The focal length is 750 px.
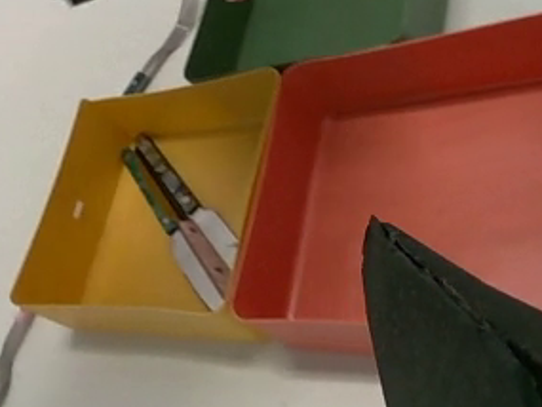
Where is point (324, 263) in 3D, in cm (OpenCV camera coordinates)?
(3.3, 3.8, 49.7)

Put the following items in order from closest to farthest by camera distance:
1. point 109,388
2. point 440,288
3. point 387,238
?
1. point 440,288
2. point 387,238
3. point 109,388

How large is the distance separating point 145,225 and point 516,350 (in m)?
0.532

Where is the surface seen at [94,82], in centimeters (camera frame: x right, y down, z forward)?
(-18.1, -12.3, 74.1)

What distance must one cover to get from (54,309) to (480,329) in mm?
477

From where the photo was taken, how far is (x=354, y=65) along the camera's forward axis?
494 mm

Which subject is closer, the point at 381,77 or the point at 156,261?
the point at 381,77

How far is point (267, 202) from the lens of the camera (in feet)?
1.580

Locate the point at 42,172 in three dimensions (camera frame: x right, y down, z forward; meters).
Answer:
(-0.227, -0.031, 0.720)

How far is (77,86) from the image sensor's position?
2.477 feet

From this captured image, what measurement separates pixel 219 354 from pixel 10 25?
1.936 feet

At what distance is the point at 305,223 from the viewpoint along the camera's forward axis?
51.5 centimetres

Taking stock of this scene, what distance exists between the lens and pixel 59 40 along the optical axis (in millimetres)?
818

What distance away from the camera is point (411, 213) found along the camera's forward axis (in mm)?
478

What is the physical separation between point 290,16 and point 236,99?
108 millimetres

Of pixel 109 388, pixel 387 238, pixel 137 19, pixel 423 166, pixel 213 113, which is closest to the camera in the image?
pixel 387 238

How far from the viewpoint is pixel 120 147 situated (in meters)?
0.647

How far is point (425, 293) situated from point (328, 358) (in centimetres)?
35.9

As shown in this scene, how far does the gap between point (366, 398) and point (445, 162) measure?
6.04 inches

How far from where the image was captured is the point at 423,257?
4.89 inches

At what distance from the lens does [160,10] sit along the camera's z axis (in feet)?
2.412

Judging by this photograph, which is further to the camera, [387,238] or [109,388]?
[109,388]

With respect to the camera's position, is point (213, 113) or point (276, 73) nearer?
point (276, 73)
